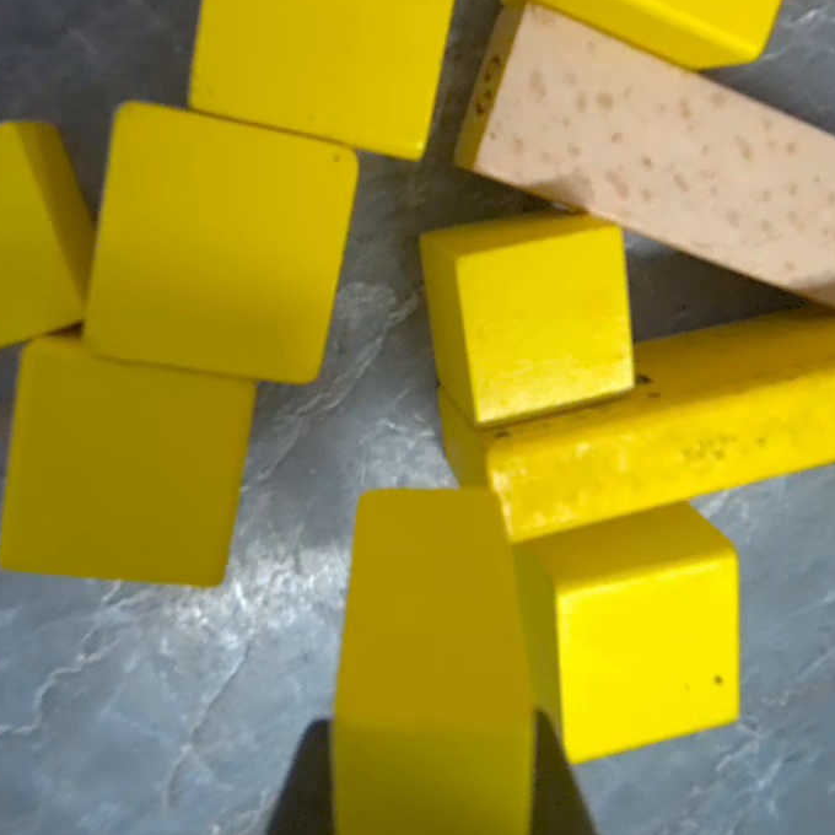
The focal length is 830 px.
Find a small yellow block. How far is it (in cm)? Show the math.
Location: (227, 204)
Endpoints: (201, 370), (240, 123)
Span in pixels = √((240 - 201)² + (370 - 123)²) = 250 px
True span ≈ 2.9 cm
Depth = focal length · true span / span in pixels = 830 · 2.9 / 250 = 9.6 cm
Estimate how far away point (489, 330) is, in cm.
11.7
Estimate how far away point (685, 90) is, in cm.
12.8
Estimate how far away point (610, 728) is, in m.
0.129
